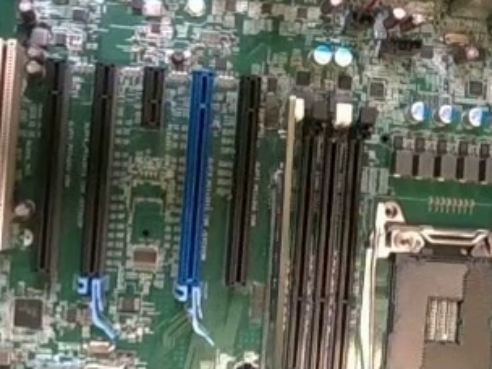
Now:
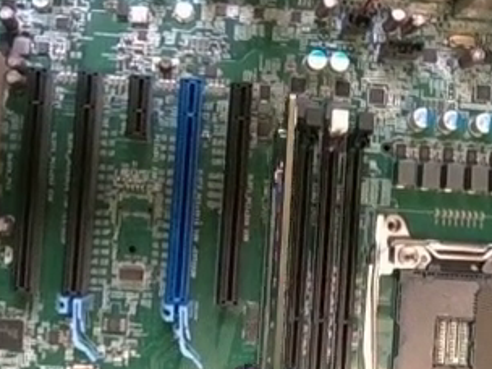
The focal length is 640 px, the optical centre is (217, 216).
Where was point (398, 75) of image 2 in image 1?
[397, 70]
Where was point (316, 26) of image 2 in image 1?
[321, 22]
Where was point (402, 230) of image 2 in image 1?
[398, 216]
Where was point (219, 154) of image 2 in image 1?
[228, 143]
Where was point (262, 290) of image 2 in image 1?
[268, 272]
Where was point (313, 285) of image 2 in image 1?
[315, 267]
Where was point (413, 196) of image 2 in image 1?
[409, 185]
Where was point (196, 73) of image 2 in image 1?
[207, 65]
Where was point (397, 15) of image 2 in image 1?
[398, 13]
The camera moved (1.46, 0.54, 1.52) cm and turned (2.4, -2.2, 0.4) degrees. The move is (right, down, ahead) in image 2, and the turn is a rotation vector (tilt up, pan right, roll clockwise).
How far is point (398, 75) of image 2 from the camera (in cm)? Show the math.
In image 1: (397, 70)
Lens distortion: small
With the camera's turn undone = (397, 70) rotated by (-2.4, 2.2, -0.4) degrees = (421, 95)
Parallax in x = 421 − 398 = 23 px
Pixels from centre = 421 − 217 = 204 px
Depth = (focal length × move right − pixels from centre × move ahead) ÷ parallax = (640 × 1.46 − 204 × 1.52) ÷ 23 = (934.4 − 310.08) ÷ 23 = 624.32 ÷ 23 = 27.1 cm
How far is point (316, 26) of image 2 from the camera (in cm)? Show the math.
In image 1: (321, 22)
Lens distortion: small
With the camera's turn undone = (321, 22) rotated by (-2.4, 2.2, -0.4) degrees = (344, 49)
Parallax in x = 344 − 316 = 28 px
Pixels from centre = 344 − 217 = 127 px
Depth = (focal length × move right − pixels from centre × move ahead) ÷ parallax = (640 × 1.46 − 127 × 1.52) ÷ 28 = (934.4 − 193.04) ÷ 28 = 741.36 ÷ 28 = 26.5 cm
